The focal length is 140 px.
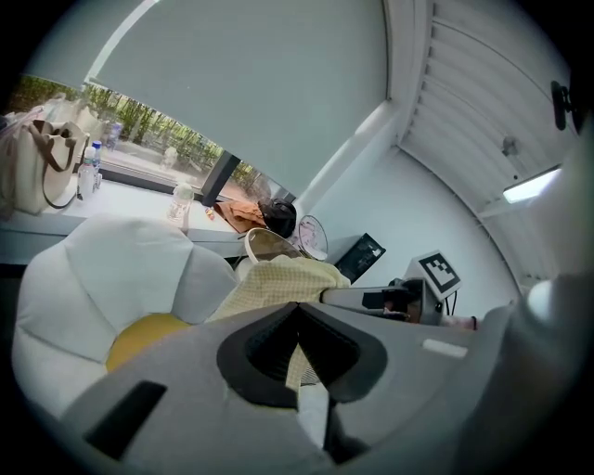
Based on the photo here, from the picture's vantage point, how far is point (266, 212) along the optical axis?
3.991ft

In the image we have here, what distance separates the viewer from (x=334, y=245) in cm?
247.0

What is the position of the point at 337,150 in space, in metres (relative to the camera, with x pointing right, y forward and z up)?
(0.458, 1.442, 0.949)

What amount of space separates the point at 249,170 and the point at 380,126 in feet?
5.26

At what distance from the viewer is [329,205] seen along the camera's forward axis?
73.77 inches

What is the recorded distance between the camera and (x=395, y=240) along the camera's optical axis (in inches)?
82.01

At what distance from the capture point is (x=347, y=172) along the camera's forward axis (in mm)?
1514

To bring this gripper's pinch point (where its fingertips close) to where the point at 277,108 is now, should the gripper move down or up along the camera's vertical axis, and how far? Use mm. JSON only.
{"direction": "up", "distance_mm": 796}

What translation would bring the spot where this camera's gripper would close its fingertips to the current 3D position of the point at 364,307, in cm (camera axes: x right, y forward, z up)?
(7.1, 3.7, -3.5)

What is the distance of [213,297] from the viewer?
1.684 feet

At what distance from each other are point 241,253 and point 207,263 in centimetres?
66.2

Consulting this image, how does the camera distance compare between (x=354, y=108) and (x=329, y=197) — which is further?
(x=329, y=197)

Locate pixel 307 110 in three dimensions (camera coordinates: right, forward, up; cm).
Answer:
(7.3, 80.0, 86.2)

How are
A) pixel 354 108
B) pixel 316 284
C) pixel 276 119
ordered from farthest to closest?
pixel 354 108 > pixel 276 119 > pixel 316 284

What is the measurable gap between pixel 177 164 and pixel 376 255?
2.40 m

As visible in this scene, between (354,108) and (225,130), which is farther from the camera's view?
(354,108)

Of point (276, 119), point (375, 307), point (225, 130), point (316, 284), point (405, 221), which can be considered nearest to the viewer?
point (375, 307)

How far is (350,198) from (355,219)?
15.02 inches

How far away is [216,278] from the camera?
21.07 inches

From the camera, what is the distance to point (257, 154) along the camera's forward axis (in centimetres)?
82.8

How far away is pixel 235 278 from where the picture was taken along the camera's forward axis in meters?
0.62

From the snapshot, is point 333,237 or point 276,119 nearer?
point 276,119

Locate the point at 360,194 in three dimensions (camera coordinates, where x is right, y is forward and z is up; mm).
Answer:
(1124, 2330, 699)

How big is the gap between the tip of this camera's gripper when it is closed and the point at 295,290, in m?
0.08

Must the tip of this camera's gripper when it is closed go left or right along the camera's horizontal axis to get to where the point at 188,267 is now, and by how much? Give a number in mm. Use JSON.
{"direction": "left", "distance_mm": 450}

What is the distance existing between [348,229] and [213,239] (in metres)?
2.13

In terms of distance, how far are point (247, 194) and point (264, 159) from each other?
501mm
